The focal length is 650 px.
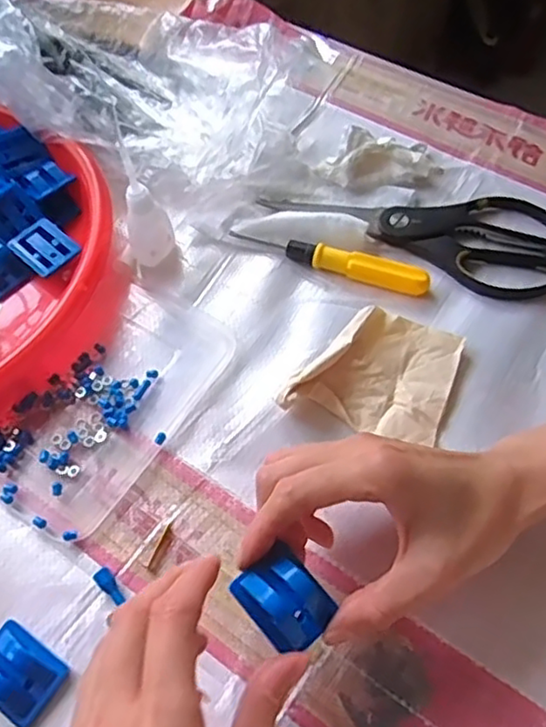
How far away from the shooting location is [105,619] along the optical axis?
354 mm

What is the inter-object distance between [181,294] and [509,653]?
29.8 cm

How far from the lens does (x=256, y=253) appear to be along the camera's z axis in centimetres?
47.3

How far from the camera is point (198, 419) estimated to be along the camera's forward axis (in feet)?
1.351

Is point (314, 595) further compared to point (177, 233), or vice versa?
point (177, 233)

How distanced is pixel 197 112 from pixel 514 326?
0.979 ft

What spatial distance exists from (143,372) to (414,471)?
0.198 m

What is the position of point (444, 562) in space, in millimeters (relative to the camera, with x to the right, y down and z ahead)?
(78, 90, 300)

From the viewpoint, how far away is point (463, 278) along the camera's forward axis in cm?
45.2

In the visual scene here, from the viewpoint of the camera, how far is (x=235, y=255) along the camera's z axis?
47.6 cm

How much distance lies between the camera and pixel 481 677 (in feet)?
1.088

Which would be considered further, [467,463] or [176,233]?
[176,233]

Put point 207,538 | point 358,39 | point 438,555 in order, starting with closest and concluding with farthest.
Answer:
point 438,555, point 207,538, point 358,39

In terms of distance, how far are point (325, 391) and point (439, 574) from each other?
14.3 cm

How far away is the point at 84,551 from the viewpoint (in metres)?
0.373

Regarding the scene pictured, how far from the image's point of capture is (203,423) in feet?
1.348

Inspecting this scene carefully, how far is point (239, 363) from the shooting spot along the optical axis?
0.432m

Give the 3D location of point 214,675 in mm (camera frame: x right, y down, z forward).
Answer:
(-30, 159, 339)

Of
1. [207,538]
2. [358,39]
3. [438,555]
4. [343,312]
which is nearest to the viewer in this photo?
[438,555]

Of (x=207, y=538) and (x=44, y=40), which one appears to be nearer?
(x=207, y=538)

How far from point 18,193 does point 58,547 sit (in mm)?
262

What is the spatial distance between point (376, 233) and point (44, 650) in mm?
338

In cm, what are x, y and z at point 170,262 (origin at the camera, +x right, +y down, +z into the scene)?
(-7.6, -7.5, 48.4)
